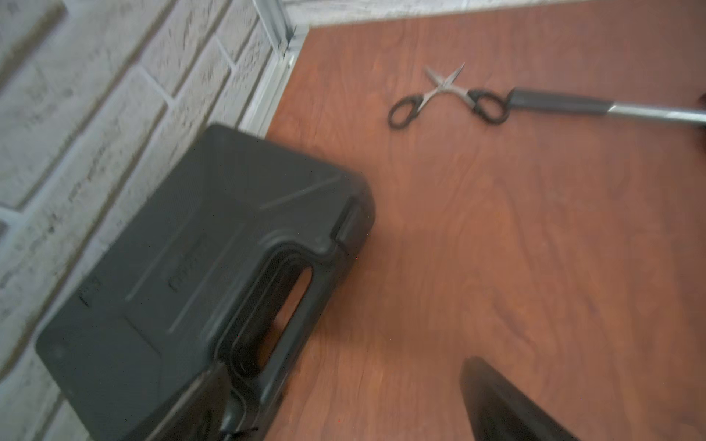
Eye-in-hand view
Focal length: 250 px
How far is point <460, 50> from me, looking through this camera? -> Approximately 12.2 in.
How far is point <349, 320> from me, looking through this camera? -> Approximately 8.3 in.
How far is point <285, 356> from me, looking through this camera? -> Approximately 6.8 in.
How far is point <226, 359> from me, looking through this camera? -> Approximately 6.9 in.
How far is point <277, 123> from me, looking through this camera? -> Approximately 12.8 in.
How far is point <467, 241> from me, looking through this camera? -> Approximately 8.5 in.
